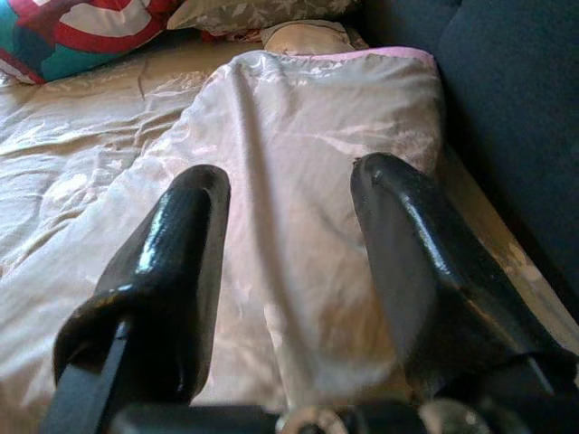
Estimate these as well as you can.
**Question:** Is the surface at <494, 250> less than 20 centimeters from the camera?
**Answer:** no

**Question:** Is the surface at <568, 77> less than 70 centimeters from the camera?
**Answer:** yes

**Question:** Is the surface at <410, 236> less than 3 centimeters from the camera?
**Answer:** no

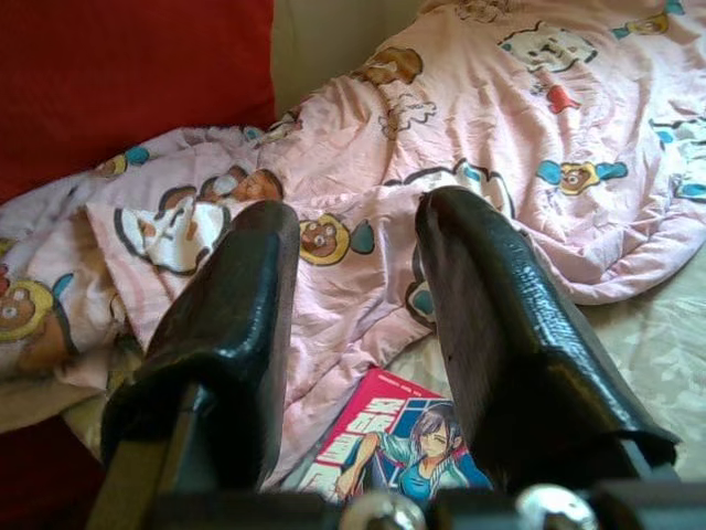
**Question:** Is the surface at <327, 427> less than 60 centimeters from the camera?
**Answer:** yes

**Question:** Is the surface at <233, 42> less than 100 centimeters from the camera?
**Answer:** yes

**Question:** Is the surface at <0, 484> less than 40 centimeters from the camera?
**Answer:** no

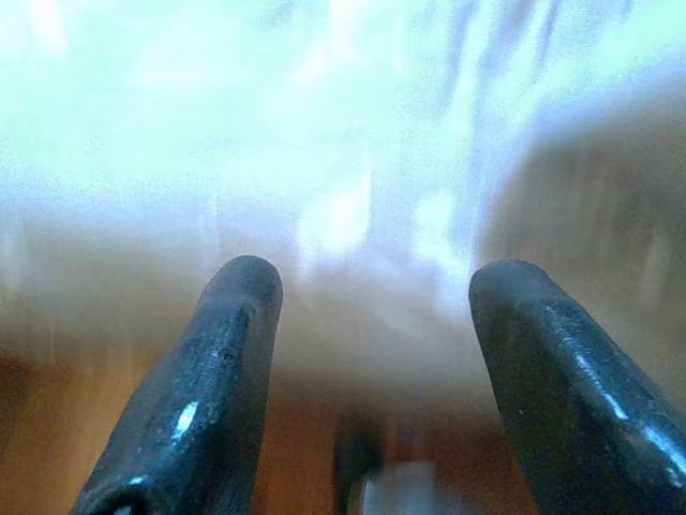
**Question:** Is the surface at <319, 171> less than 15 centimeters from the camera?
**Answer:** no

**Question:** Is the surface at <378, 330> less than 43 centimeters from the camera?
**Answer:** yes

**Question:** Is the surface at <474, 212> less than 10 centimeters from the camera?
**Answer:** no

